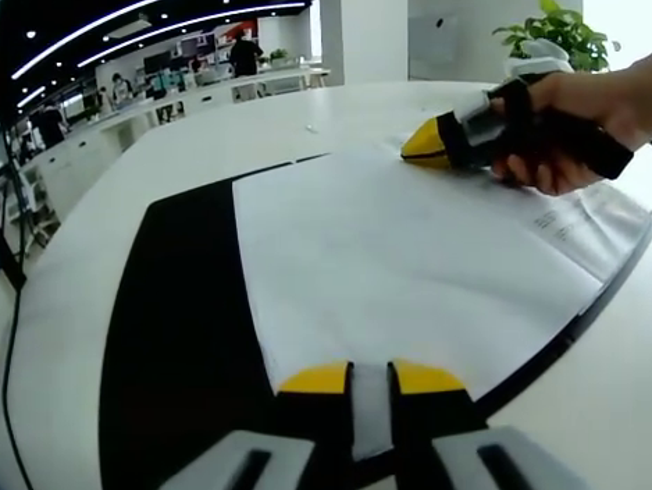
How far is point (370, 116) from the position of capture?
0.504 metres

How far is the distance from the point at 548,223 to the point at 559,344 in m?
0.103

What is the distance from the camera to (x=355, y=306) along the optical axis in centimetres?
15.2

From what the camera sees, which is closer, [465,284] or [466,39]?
[465,284]

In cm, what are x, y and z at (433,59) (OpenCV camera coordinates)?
(118.2, -217.5, 275.8)

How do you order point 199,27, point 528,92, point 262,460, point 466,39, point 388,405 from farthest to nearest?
point 199,27 > point 466,39 > point 528,92 > point 388,405 > point 262,460

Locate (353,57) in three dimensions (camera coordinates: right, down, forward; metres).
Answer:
(0.208, -1.768, 2.369)

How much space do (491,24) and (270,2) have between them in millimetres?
5367

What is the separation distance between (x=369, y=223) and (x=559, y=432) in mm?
179

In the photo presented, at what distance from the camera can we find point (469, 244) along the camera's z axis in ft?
0.565

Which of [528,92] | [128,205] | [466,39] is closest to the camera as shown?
[528,92]

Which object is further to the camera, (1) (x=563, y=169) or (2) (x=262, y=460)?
(1) (x=563, y=169)

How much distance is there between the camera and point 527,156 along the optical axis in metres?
0.190

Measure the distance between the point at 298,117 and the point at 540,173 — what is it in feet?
1.571

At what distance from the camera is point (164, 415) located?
0.362 ft

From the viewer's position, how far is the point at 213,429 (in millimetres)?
106

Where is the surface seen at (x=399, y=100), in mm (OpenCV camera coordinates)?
(169, -345, 627)

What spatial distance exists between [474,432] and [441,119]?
243mm

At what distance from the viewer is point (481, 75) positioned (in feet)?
7.455

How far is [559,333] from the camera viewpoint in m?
0.109

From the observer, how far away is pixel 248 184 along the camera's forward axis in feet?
0.986

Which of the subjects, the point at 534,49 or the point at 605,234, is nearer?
the point at 605,234

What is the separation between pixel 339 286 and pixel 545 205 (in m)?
0.182
